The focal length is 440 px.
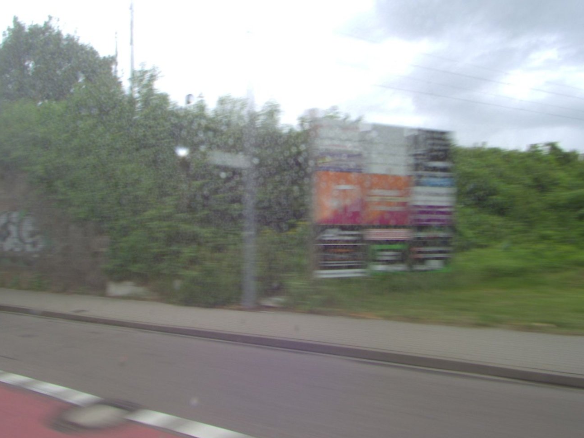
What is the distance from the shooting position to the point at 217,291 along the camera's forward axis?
9.87m

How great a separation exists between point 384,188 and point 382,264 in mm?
1722

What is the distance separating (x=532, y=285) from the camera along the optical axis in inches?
451

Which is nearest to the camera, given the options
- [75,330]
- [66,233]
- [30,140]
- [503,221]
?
[75,330]

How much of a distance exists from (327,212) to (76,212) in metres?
7.33

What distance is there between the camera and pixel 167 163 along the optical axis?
50.5ft

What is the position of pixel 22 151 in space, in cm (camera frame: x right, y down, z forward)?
(-882, -214, 1407)

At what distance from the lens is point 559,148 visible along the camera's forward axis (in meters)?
28.8

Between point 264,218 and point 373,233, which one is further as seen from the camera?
point 264,218

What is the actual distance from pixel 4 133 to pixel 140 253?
7076 millimetres

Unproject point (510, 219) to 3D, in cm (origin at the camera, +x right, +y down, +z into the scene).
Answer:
(932, 5, 1979)

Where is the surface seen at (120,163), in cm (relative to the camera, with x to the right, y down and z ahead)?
(-573, -178, 1453)

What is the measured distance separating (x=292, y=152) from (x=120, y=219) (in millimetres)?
7556

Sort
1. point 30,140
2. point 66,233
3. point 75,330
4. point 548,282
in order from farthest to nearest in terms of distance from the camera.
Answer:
point 30,140 → point 66,233 → point 548,282 → point 75,330

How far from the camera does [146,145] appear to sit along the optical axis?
53.1 ft

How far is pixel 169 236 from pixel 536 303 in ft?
28.4

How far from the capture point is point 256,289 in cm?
981

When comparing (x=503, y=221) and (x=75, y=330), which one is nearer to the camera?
(x=75, y=330)

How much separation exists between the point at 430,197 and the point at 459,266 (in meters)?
2.37

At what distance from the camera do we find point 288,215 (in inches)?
599

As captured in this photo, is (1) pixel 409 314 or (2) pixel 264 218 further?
(2) pixel 264 218

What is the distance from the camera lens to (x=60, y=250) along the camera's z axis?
12827 millimetres

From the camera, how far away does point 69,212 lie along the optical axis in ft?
40.4
